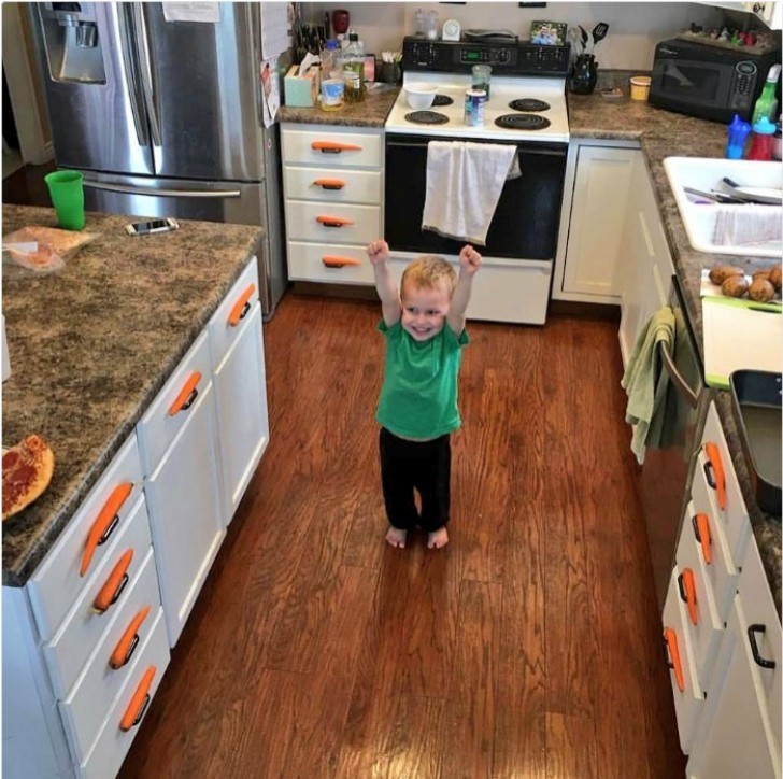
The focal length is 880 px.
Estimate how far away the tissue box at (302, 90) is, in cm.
353.9
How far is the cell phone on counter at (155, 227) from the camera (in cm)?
241.0
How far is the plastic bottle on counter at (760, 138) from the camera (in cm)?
296.7
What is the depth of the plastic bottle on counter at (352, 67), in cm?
363.7
